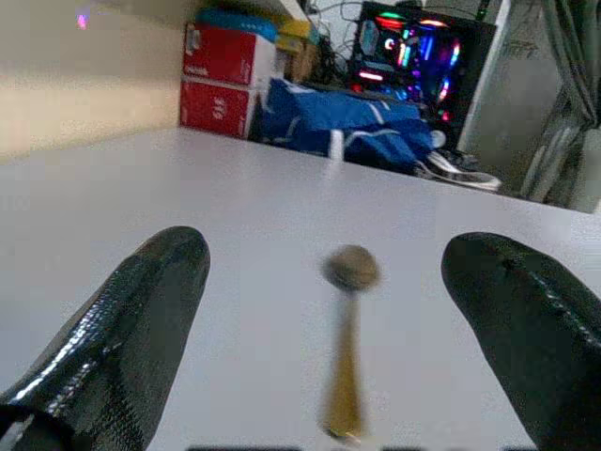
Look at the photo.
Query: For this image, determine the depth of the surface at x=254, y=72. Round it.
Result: About 32 inches.
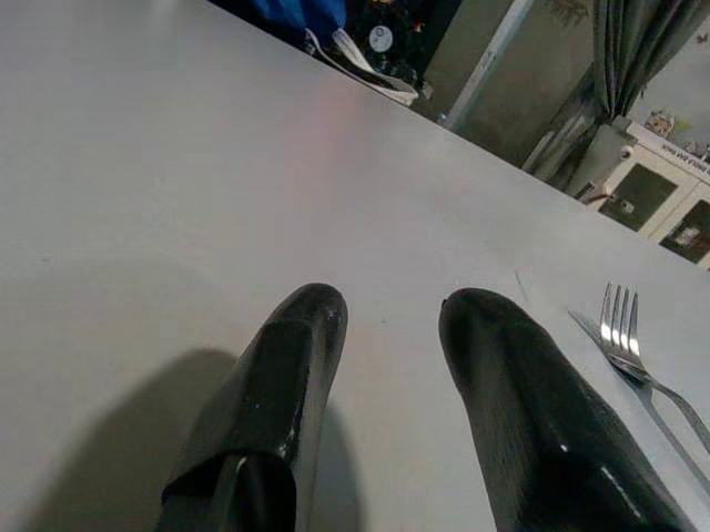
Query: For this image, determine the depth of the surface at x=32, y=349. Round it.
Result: About 4 inches.
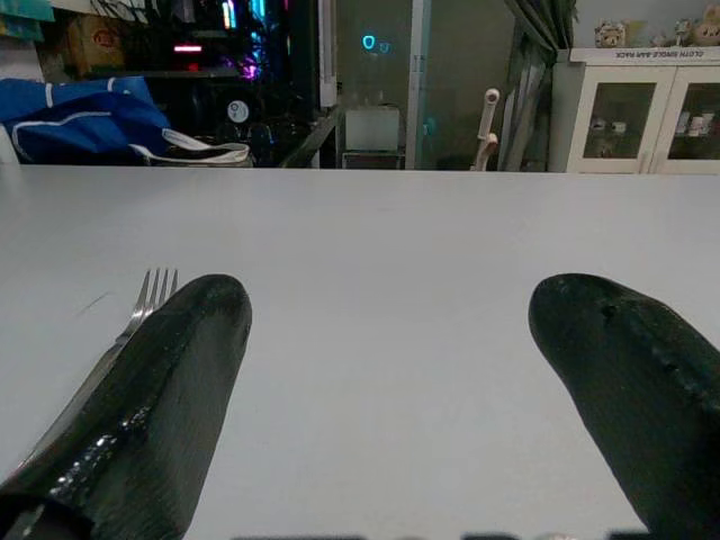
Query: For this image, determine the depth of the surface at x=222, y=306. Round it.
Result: About 3 inches.
